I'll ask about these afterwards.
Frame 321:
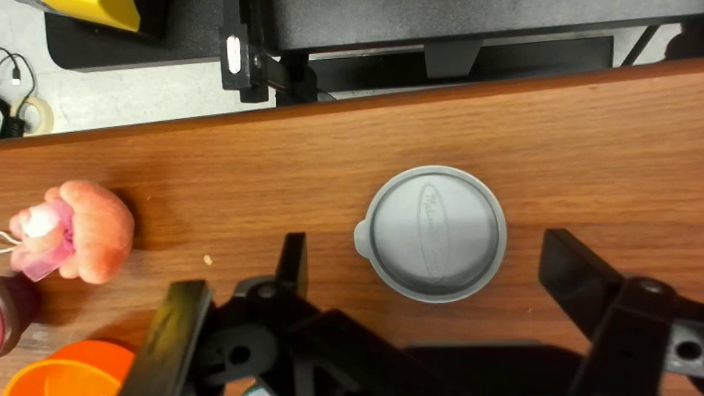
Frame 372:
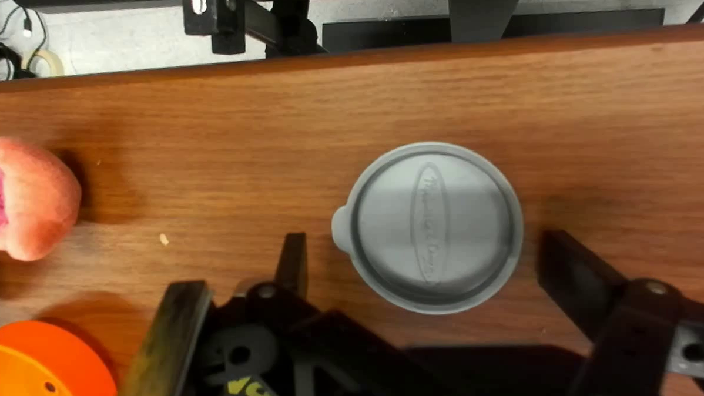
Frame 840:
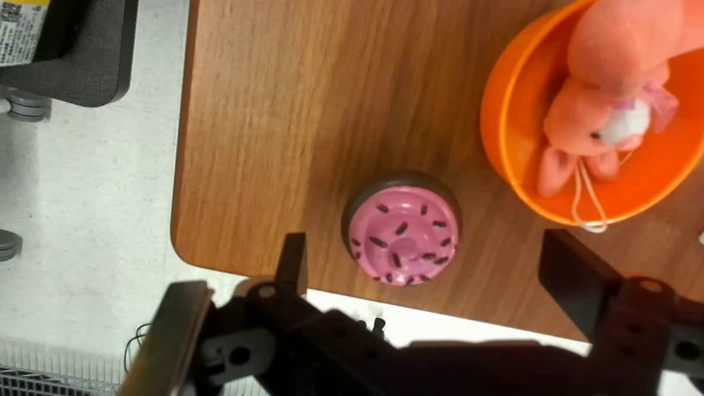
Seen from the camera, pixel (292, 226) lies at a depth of 209mm.
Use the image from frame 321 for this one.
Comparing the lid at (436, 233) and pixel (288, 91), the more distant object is pixel (288, 91).
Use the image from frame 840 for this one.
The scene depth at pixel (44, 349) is 1129mm.
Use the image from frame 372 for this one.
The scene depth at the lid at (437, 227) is 162mm.
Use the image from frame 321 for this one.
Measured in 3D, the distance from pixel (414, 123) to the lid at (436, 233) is 53mm.
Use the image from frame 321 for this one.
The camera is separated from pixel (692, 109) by 178mm.
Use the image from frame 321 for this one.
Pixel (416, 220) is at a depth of 206mm.
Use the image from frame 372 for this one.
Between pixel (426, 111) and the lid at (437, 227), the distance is 43mm.
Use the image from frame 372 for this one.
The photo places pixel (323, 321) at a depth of 94mm.
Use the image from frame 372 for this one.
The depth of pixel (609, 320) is 95mm.
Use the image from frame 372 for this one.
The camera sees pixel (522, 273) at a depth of 161mm.
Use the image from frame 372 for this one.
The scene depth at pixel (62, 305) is 222mm.
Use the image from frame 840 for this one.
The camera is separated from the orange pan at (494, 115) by 159mm.
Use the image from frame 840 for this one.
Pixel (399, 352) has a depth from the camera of 85mm.
